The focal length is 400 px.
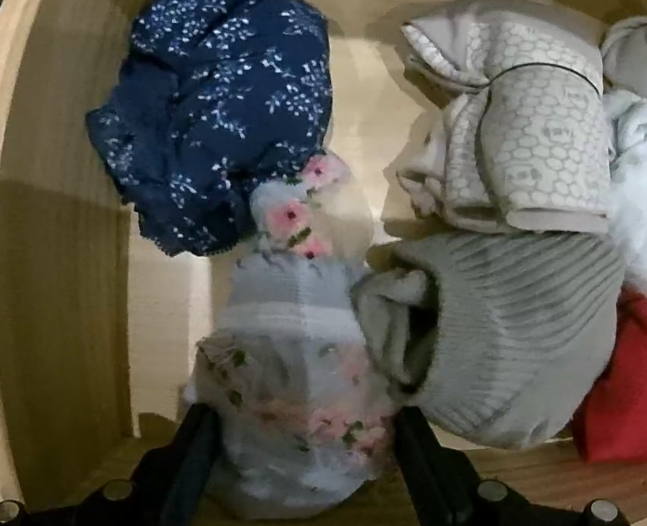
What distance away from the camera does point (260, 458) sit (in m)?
0.10

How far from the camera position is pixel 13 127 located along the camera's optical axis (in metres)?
0.07

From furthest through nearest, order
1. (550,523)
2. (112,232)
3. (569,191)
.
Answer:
1. (112,232)
2. (569,191)
3. (550,523)

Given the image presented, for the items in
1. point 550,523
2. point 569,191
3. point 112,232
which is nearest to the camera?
point 550,523

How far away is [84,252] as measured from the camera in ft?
0.37

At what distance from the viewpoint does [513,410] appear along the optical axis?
0.342 feet

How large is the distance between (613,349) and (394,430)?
8.3 cm

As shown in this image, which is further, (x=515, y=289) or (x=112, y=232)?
(x=112, y=232)

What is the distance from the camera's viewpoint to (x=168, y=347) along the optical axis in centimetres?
13.4

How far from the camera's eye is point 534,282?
101 mm

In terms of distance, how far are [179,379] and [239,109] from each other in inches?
3.74

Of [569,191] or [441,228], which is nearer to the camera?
[569,191]

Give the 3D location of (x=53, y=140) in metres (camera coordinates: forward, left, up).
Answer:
(0.090, 0.074, 0.037)

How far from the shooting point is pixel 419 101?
13.8 cm

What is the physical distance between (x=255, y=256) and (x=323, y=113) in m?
0.05

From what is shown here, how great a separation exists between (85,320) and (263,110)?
0.09m

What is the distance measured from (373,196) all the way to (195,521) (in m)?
0.12

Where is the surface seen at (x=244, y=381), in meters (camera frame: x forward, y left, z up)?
(0.099, 0.020, -0.030)

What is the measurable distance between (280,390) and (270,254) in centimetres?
3.8

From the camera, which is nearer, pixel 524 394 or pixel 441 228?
pixel 524 394

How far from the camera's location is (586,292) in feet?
0.33

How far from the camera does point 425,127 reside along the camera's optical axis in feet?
0.45

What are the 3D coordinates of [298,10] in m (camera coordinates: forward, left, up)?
(0.107, 0.007, 0.079)
